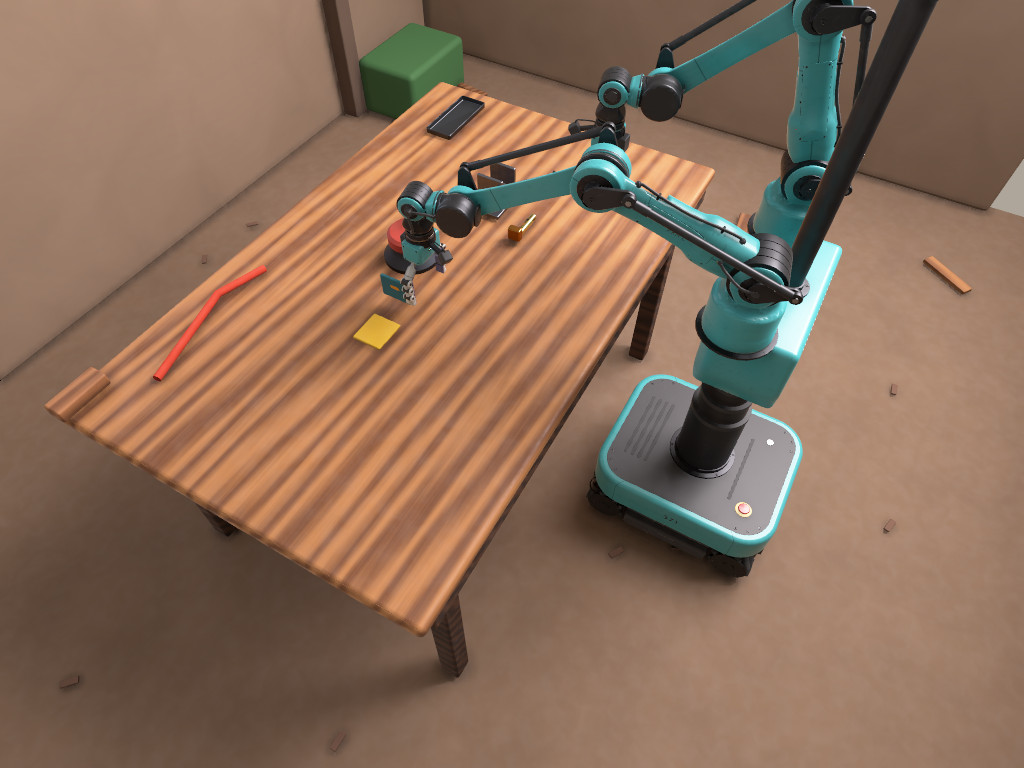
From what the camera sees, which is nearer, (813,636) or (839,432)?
(813,636)

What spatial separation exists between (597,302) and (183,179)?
2.085 meters

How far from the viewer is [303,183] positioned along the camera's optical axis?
3264 mm

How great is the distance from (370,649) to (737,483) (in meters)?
1.178

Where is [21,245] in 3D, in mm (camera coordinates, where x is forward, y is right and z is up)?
(2408, -1722, 486)

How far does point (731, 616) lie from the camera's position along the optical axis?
2.042 m

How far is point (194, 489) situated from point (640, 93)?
4.041ft

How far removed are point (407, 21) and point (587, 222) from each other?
100.09 inches

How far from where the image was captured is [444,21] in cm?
390.0

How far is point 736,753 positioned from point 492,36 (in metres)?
3.598

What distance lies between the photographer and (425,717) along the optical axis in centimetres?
187.0

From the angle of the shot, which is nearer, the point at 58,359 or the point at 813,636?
the point at 813,636

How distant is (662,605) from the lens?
2.060 metres

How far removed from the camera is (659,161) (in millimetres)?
2096

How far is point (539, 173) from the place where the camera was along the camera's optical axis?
2.056 metres

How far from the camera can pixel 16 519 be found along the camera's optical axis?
221.1 centimetres

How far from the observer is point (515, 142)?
2.150 m

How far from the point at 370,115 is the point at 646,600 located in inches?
111.24

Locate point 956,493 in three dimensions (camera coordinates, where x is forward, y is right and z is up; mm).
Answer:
(2296, 1488, -366)

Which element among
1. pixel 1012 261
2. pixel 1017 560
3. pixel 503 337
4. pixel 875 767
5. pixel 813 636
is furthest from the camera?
pixel 1012 261

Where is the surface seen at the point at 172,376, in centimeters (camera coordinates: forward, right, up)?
(158.5, -78.4, 1.7)

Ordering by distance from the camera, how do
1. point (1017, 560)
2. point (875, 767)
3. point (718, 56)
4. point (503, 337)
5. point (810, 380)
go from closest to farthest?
point (718, 56), point (503, 337), point (875, 767), point (1017, 560), point (810, 380)

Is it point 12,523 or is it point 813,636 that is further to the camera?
point 12,523
